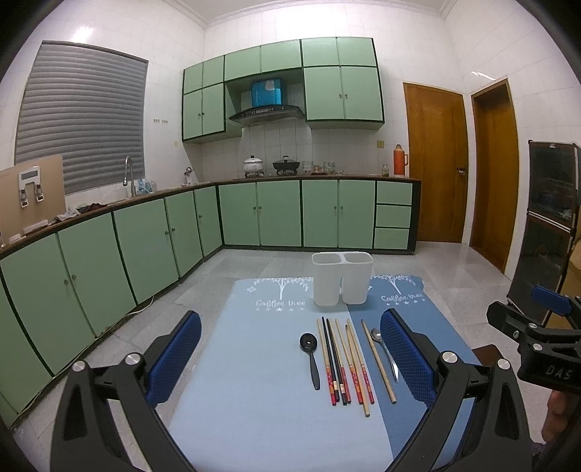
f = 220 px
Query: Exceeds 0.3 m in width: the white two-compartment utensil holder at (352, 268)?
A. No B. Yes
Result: A
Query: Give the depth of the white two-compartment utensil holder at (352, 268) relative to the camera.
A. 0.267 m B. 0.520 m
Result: B
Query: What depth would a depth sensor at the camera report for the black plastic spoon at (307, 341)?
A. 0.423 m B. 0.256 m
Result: A
